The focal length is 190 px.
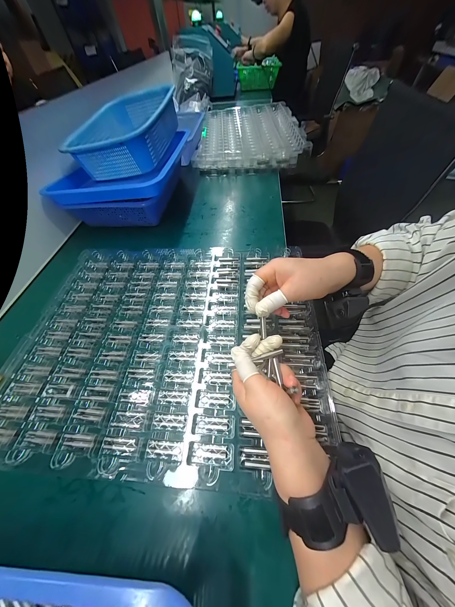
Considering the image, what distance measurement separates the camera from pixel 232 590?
0.627 ft

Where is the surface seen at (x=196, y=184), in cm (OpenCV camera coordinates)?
(-10.9, -41.9, 68.5)

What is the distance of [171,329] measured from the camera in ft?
1.125

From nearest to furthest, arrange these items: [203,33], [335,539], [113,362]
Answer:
[335,539]
[113,362]
[203,33]

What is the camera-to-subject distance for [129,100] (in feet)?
1.938

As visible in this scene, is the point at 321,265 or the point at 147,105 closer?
the point at 321,265

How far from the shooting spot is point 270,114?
2.650ft

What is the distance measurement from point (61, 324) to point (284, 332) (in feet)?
1.338

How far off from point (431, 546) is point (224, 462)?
193mm

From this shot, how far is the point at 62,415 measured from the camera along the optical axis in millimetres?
278

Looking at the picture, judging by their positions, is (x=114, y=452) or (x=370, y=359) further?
(x=370, y=359)

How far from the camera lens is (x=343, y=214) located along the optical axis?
137.3 centimetres

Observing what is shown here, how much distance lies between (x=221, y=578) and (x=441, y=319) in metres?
0.363

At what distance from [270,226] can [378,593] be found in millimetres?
537

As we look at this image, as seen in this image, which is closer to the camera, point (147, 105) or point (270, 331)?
point (270, 331)

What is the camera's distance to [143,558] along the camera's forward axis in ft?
0.678

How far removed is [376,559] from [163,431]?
0.227m

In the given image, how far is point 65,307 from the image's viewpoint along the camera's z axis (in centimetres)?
38.1

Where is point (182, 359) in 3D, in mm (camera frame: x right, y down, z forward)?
(-71, 90, 311)

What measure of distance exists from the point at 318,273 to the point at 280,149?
1.907 ft

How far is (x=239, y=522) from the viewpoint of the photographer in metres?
0.213

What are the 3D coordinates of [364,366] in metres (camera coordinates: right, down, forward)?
(0.242, 0.110, 0.344)

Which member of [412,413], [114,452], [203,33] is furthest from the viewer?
[203,33]
